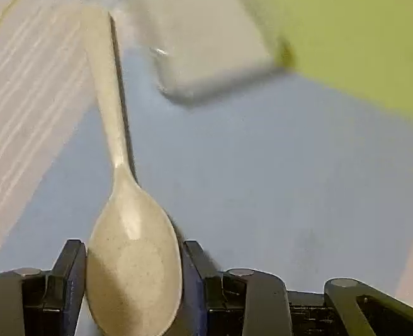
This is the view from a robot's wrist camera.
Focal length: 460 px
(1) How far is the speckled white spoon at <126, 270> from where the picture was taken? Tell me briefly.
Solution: Somewhere near 140 mm.
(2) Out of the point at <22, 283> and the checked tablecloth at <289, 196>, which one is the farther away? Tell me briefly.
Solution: Farther: the checked tablecloth at <289, 196>
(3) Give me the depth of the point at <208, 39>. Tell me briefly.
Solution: Around 213 mm.
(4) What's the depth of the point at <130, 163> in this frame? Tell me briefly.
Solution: Maybe 196 mm.
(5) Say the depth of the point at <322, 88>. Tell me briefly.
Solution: Around 202 mm.
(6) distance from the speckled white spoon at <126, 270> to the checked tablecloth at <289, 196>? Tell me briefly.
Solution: Looks like 77 mm.
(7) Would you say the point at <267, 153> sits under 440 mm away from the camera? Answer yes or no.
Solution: yes
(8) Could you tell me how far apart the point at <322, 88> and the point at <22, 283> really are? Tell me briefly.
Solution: Close to 155 mm.
